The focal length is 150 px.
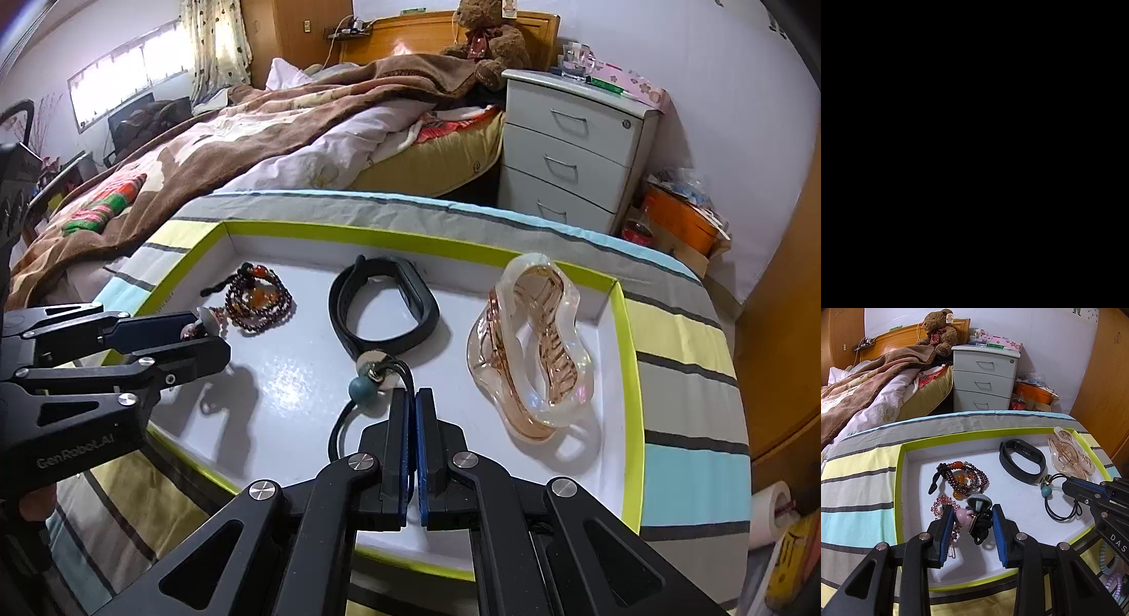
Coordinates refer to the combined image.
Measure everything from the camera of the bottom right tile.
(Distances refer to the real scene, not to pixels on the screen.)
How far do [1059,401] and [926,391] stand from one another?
117.5 centimetres

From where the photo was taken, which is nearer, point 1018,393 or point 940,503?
point 940,503

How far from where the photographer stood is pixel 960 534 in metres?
0.125

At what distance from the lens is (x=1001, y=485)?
16.5 cm

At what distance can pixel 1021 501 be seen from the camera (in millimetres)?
154

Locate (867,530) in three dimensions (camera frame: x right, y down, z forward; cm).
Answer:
(-11.8, 7.2, 11.3)

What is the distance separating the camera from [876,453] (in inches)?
7.31

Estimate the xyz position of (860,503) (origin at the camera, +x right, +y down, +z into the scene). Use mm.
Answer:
(-140, 48, 132)

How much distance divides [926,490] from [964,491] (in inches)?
1.69

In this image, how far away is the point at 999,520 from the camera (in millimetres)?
90

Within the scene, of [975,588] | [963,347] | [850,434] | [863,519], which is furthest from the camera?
[963,347]

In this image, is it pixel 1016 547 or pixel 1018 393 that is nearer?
pixel 1016 547

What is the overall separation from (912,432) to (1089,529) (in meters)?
0.273

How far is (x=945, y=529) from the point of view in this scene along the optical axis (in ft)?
0.266

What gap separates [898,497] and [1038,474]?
0.155m

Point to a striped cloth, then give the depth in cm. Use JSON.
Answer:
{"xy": [856, 473], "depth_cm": 15.8}

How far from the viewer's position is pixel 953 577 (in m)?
0.097

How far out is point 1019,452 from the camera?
200 millimetres
